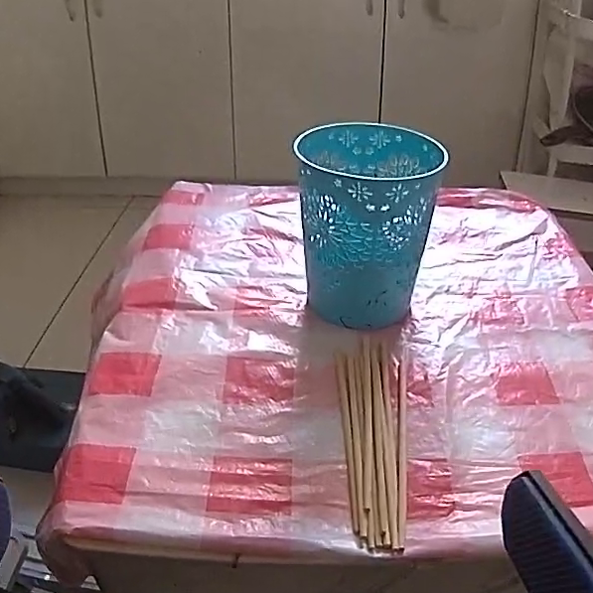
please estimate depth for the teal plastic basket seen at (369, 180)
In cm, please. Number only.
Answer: 46.0
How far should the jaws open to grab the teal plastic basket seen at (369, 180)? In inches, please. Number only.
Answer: 4.3
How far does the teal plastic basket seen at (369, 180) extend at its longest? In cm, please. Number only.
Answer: 19.5
